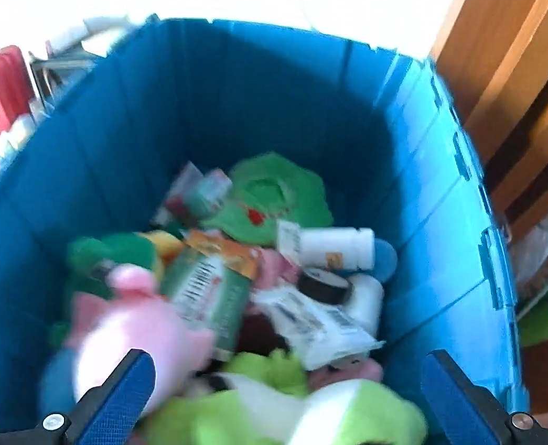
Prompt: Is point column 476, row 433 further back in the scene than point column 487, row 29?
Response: No

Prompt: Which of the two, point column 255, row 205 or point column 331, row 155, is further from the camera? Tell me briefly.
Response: Looks like point column 331, row 155.

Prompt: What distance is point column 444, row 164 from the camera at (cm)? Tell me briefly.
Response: It's roughly 29 cm from the lens.

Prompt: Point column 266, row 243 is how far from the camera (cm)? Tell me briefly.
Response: Somewhere near 41 cm.

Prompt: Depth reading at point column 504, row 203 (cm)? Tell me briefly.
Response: The camera is 67 cm from point column 504, row 203.

